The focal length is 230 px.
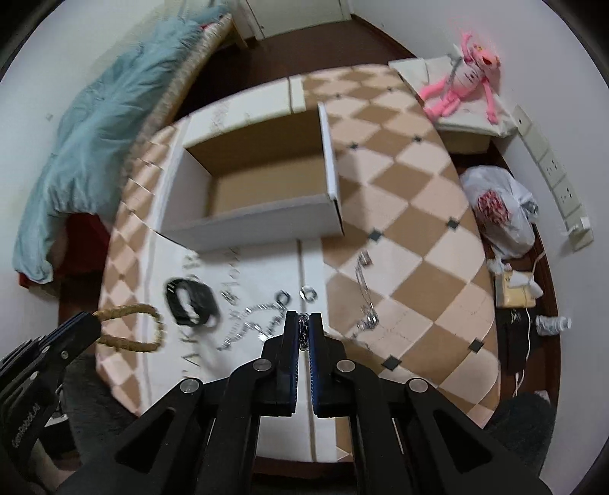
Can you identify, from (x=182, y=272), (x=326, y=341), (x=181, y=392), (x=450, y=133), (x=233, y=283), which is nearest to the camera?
(x=181, y=392)

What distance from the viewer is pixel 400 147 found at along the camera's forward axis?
0.791 ft

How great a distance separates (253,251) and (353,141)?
0.18 metres

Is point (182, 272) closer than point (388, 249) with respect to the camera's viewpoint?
No

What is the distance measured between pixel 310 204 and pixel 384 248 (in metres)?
0.09

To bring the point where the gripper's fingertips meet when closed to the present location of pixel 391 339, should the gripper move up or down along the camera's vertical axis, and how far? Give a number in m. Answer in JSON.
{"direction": "down", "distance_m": 0.033}

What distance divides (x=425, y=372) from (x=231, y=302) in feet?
0.67

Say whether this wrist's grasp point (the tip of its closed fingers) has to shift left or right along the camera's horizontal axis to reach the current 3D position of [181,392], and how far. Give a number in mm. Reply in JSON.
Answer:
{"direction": "left", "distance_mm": 40}

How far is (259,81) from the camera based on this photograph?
3.758 feet

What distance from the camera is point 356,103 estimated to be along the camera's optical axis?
0.28 metres

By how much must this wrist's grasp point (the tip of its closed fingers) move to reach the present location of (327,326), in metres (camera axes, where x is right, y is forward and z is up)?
(0.022, 0.077, -0.024)

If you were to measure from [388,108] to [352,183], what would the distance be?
0.482ft

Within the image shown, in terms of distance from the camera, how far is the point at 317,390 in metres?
0.07

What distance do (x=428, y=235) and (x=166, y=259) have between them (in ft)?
1.05

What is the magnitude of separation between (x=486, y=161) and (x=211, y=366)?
3.153 feet

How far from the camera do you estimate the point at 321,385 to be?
0.07 m

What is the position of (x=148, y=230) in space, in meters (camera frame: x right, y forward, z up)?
(-0.246, 0.313, 0.045)

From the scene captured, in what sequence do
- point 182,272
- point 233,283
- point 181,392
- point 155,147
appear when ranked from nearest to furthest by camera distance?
point 181,392
point 233,283
point 182,272
point 155,147

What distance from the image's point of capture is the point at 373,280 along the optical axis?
20.8cm

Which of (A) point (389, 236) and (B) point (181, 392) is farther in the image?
(A) point (389, 236)

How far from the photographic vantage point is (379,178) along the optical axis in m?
0.24

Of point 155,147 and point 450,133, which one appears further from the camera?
point 450,133

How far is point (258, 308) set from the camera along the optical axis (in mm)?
228

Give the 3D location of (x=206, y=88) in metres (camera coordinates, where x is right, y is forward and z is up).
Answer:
(-0.725, 1.317, 1.289)

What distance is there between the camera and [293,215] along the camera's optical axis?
7.42 inches

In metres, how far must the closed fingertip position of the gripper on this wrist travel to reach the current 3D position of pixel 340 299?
0.09

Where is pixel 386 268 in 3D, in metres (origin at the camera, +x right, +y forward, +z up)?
(0.078, 0.207, -0.008)
